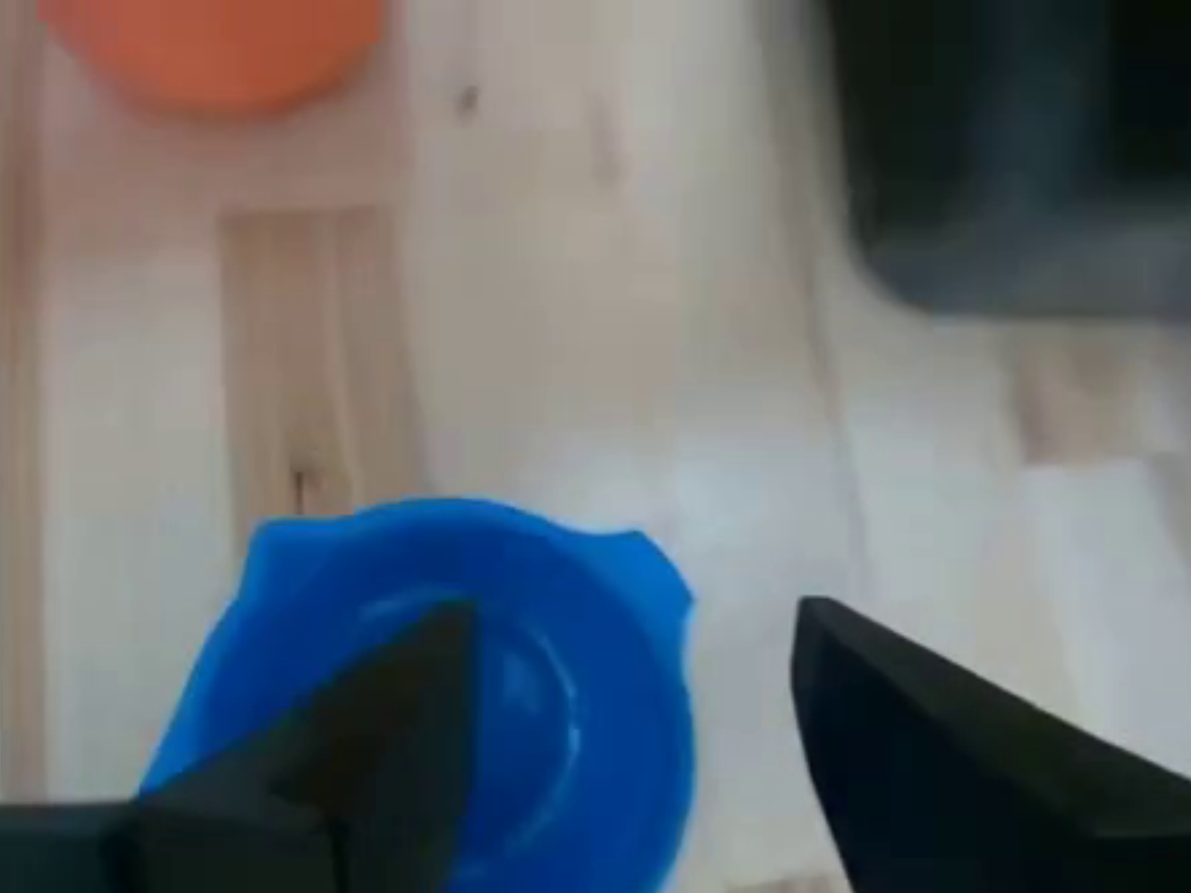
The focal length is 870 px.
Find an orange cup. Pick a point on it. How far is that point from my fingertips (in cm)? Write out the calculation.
Where the fingertips would meet: pixel (643, 639), depth ≈ 10.9 cm
Orange cup: pixel (199, 54), depth ≈ 16.7 cm
Forward = object depth - fingertip depth = 16.7 - 10.9 = 5.8 cm
Right of the fingertips ≈ -8.0 cm
Down from the fingertips ≈ -10.3 cm
Distance = √(forward² + right² + down²) = √(5.8² + (-8.0)² + (-10.3)²) = 14.3 cm
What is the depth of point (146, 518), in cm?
16.8
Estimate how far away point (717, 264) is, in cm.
19.7
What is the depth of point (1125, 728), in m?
0.20
